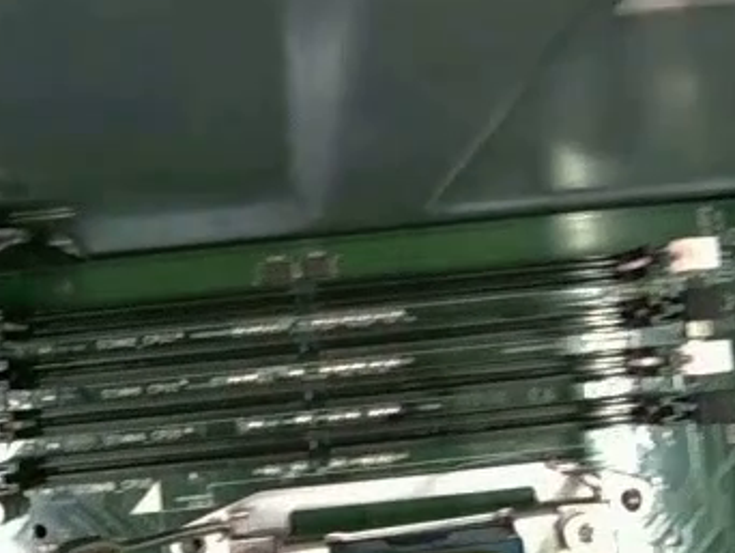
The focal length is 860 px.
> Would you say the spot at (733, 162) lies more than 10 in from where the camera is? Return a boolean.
False
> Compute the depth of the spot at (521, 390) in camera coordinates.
18.3 cm
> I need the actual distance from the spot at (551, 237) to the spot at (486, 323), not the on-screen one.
2.3 cm
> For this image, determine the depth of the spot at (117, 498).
17.5 cm
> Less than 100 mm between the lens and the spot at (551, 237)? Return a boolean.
False
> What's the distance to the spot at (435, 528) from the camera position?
17.7 cm
